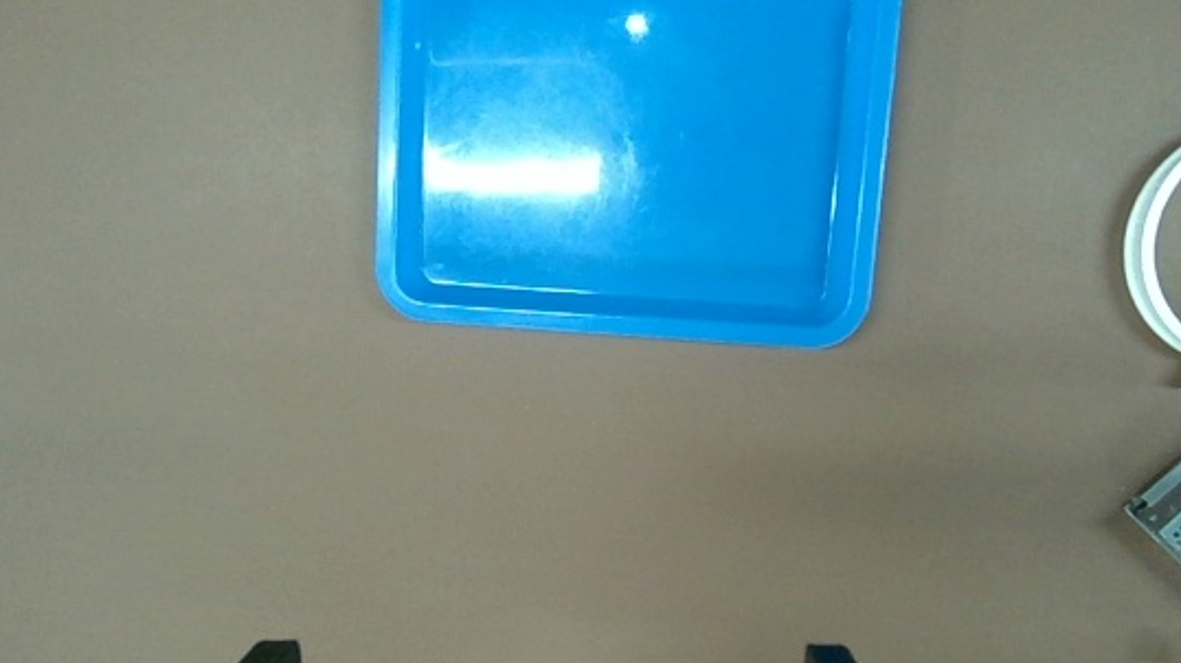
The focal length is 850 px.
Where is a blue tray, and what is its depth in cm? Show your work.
Position in the image: (633, 141)
Endpoints: (379, 116), (887, 140)
Size in the image = sqrt((887 - 379)^2 + (140 - 116)^2) = 509 px
True size ≈ 33.3 cm
Distance from the camera = focal length * true size / size in the image = 850 * 33.3 / 509 = 55.6 cm
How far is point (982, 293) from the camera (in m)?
0.58
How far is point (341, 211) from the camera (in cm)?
60.4
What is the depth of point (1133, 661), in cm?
61.1
